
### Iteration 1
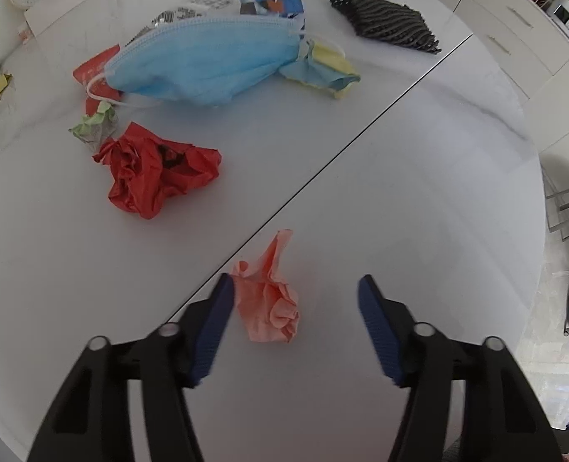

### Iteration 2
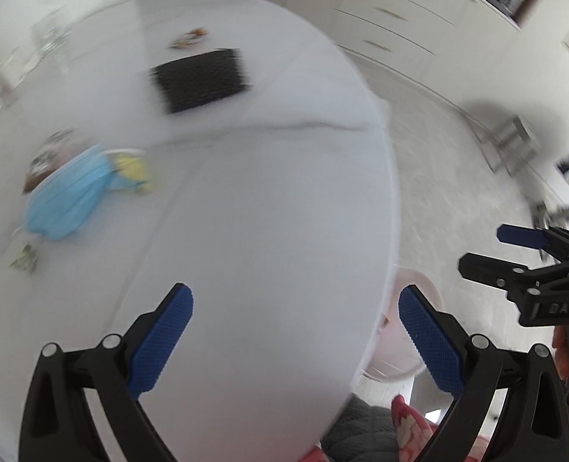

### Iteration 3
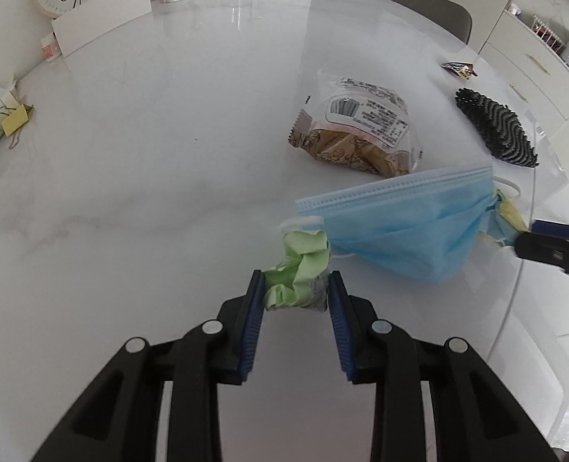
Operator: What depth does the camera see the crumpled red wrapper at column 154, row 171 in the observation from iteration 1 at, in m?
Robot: 0.121m.
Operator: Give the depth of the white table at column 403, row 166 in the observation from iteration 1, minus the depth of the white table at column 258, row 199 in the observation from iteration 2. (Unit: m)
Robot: -0.092m.
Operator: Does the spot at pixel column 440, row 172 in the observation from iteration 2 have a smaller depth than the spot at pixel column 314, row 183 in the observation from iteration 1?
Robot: No.
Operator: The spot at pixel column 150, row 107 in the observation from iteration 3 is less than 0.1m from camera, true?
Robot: No.
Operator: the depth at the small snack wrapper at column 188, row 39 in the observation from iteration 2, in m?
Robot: 0.330m.
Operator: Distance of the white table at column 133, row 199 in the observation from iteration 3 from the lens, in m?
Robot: 0.156m.
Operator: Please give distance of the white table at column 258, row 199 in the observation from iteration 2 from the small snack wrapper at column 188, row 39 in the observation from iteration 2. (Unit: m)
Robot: 0.337m.
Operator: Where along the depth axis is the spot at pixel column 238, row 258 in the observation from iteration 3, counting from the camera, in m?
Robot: 0.148m.
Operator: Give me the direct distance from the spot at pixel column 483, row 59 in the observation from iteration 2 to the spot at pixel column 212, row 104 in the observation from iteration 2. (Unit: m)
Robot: 1.939m.
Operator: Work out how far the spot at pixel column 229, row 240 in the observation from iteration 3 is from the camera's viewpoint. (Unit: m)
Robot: 0.151m.
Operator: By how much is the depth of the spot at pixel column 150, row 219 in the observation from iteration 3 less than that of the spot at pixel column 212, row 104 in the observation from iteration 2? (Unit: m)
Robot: 0.151m.
